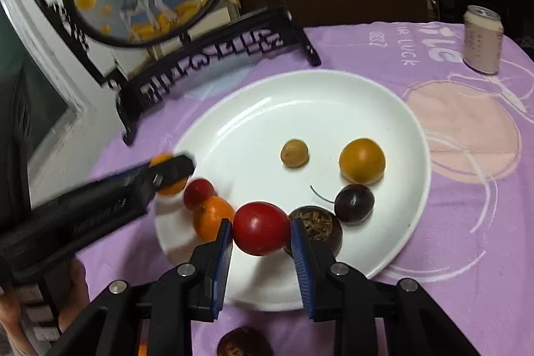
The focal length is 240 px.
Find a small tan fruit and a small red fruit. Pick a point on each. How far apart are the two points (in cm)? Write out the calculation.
Small tan fruit: pixel (294, 153), depth ≈ 20.6 cm
Small red fruit: pixel (199, 192), depth ≈ 20.8 cm
Offset in the image plane ≈ 9.3 cm
Depth offset = 20.8 - 20.6 = 0.2 cm
Straight-line distance = √(offset in the image plane² + depth offset²) = √(9.3² + 0.2²) = 9.3 cm
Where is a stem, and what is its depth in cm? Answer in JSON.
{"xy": [322, 196], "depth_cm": 19.0}
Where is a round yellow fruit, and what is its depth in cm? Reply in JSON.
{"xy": [362, 161], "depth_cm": 16.2}
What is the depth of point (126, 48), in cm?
32.9
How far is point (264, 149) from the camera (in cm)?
25.0
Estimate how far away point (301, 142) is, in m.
0.207
